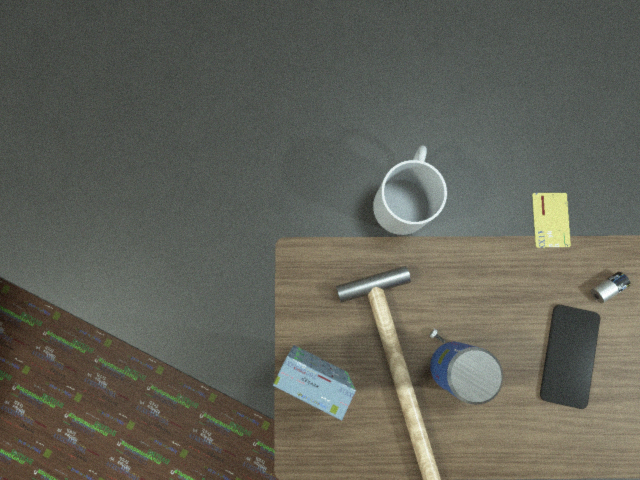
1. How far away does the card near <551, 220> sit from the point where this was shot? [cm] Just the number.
81.4
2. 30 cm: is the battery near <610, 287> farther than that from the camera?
Yes.
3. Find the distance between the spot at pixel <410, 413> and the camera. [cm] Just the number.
75.3
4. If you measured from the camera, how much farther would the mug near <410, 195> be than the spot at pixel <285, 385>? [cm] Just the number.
20.3
